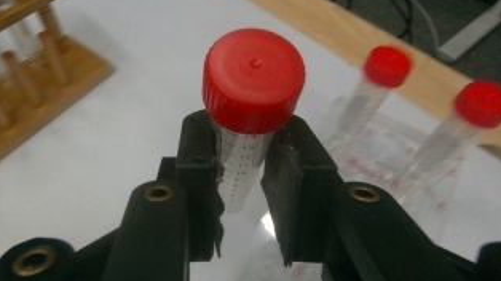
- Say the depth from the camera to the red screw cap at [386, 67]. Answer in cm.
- 16.4cm
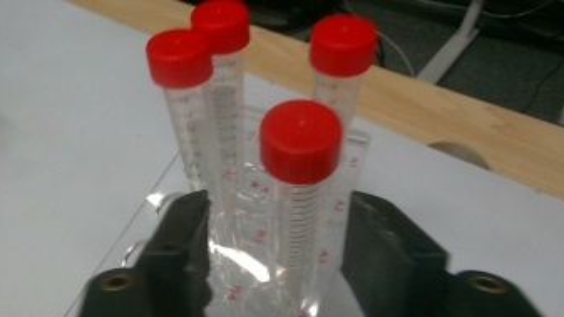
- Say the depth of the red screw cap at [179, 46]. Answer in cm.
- 11.4cm
